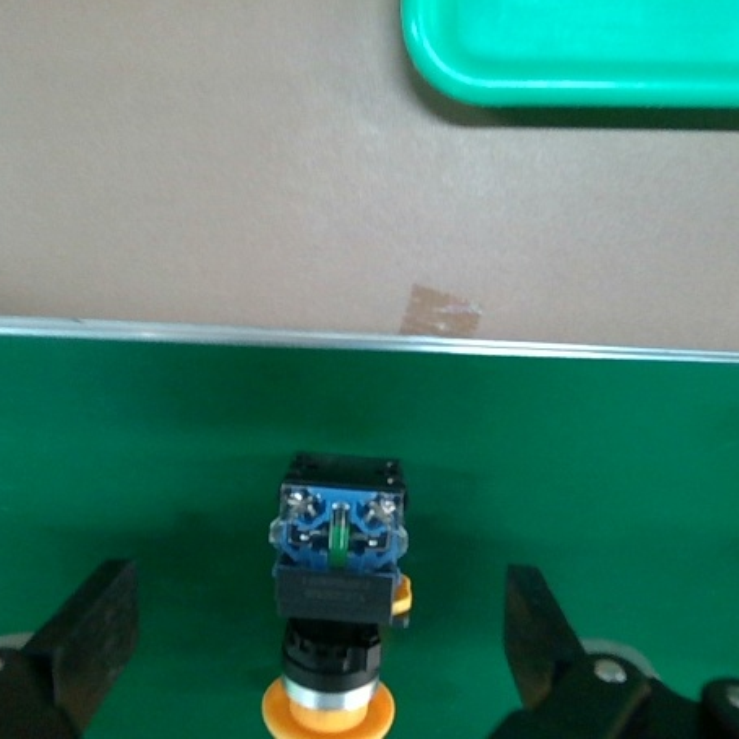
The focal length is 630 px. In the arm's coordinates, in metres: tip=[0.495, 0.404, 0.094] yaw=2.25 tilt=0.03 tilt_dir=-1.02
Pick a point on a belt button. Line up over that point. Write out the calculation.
Belt button: at (337, 552)
Where the gripper would land: (327, 580)
Gap right in the picture ≈ 0.003 m
Gap up in the picture ≈ 0.014 m
Picture right, in the arm's axes = (cos(yaw), sin(yaw)) = (cos(2.25), sin(2.25)) = (-0.628, 0.778)
Picture up, in the arm's axes = (-sin(yaw), cos(yaw)) = (-0.778, -0.628)
Move = gap right × picture right + gap up × picture up = 0.003 × (-0.628, 0.778) + 0.014 × (-0.778, -0.628) = (-0.013, -0.006) m
New position = tip + move = (0.495, 0.404) + (-0.013, -0.006) = (0.482, 0.398) m
Length of the move = √((-0.013)² + (-0.006)²) = 0.014 m
Lined up to begin with (within 0.02 m)? 0.014 < 0.02, so yes
